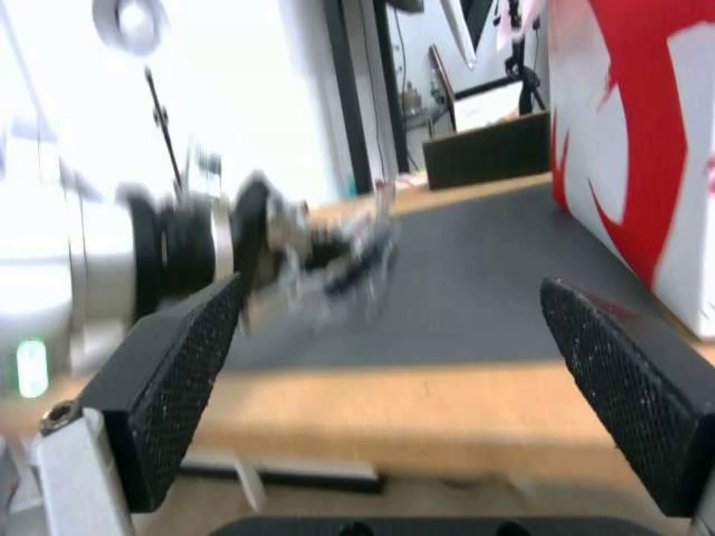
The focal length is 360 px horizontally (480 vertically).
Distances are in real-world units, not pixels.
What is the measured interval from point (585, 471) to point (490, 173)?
54.7cm

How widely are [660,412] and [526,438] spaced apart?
0.134 m

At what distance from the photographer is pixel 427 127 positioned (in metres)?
1.896

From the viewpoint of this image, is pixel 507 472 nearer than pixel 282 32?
Yes

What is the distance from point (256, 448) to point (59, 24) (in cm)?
119.2

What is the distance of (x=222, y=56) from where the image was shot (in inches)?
35.86

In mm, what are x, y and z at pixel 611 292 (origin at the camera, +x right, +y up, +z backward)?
(195, -12, -278)

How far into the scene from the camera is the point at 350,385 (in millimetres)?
272

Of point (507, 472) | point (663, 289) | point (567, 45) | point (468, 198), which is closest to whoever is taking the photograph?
point (507, 472)

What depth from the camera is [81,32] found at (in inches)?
38.99

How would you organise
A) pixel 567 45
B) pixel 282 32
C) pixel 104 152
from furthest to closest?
pixel 104 152 → pixel 282 32 → pixel 567 45

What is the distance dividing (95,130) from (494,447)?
4.253 feet

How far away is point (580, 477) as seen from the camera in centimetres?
18.9

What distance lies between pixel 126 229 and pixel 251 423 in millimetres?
133

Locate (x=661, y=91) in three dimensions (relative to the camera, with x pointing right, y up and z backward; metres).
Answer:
(0.180, 0.080, -0.212)

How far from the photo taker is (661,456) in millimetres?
73

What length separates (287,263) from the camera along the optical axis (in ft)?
0.925

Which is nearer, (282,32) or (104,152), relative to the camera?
(282,32)

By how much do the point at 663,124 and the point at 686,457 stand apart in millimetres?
211

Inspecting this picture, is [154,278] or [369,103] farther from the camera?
[369,103]

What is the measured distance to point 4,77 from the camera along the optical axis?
3.144 ft

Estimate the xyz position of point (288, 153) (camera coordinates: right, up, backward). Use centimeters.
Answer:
(-18.7, 23.2, -94.7)

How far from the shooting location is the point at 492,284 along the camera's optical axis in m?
0.338
